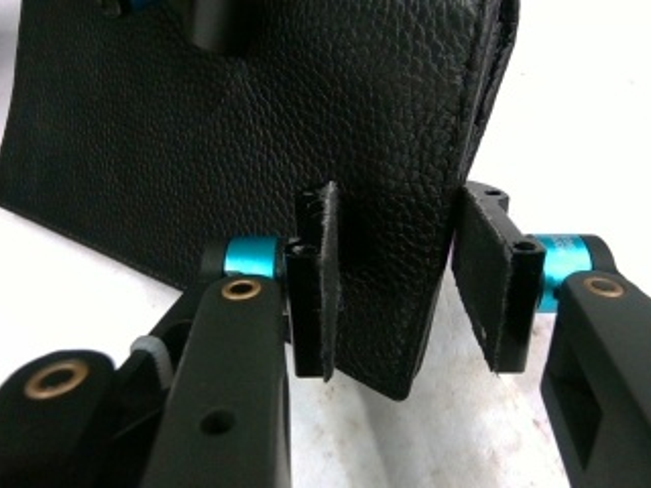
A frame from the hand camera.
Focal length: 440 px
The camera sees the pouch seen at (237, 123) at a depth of 12 cm.
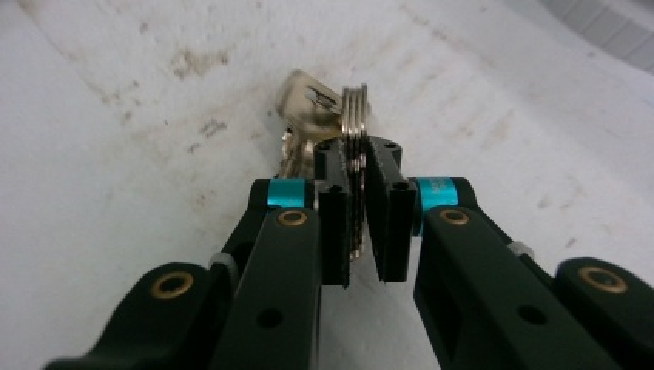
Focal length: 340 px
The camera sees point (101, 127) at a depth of 12 cm.
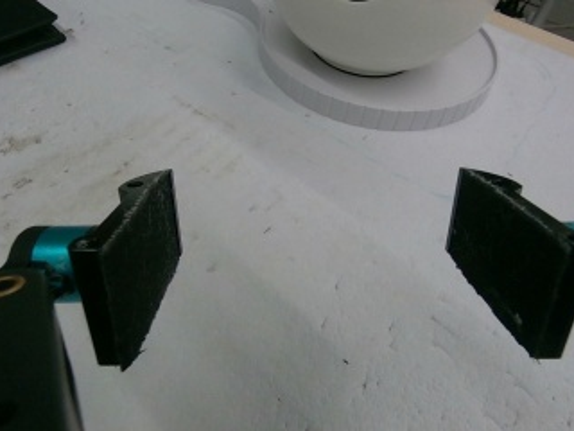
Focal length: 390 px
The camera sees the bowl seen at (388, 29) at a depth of 20 cm.
